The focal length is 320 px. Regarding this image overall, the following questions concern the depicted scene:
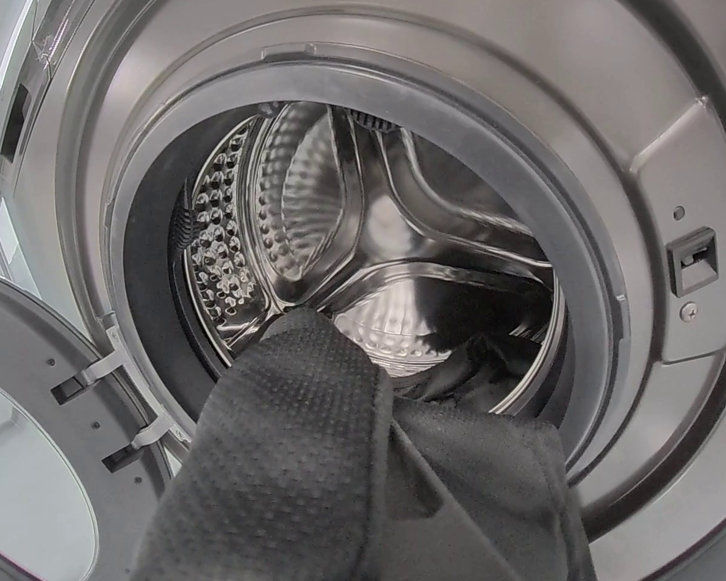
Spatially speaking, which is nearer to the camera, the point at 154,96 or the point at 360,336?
the point at 154,96

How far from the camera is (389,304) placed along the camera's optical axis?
49.3 centimetres

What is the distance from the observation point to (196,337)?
0.911 feet

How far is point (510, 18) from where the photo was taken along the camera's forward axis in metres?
0.076

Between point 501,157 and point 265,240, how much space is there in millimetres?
454

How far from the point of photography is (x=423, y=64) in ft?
0.292

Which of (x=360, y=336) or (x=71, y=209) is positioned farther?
(x=360, y=336)

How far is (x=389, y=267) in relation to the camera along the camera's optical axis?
436 millimetres

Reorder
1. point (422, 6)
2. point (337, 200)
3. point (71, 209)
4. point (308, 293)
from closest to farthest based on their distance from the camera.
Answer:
point (422, 6)
point (71, 209)
point (337, 200)
point (308, 293)

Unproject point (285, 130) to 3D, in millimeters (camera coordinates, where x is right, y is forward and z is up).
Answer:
(-111, 414, 232)

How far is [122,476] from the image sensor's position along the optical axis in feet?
0.726

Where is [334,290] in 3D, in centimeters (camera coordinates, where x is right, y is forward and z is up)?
(-4.4, 49.2, -0.1)

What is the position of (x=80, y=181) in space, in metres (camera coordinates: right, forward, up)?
(-0.209, 0.170, 0.072)

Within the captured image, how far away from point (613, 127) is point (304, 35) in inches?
4.66

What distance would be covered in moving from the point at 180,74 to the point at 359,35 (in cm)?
9.5

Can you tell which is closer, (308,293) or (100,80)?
(100,80)

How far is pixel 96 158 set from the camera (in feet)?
0.517

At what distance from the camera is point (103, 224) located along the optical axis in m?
0.176

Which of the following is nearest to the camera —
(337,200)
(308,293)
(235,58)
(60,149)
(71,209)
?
(235,58)

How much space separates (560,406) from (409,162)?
0.306m

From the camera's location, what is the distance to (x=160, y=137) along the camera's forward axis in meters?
0.128

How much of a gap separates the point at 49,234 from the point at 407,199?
393 mm

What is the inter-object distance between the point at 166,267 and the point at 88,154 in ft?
0.359
